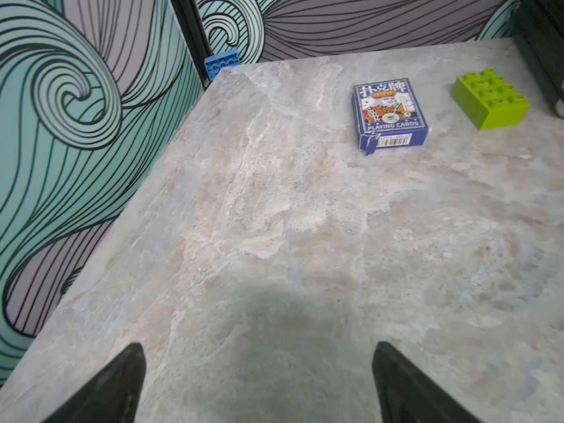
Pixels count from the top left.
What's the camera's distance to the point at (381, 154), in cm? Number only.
25.9

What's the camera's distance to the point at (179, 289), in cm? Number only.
20.6

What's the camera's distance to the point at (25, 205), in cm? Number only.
21.5

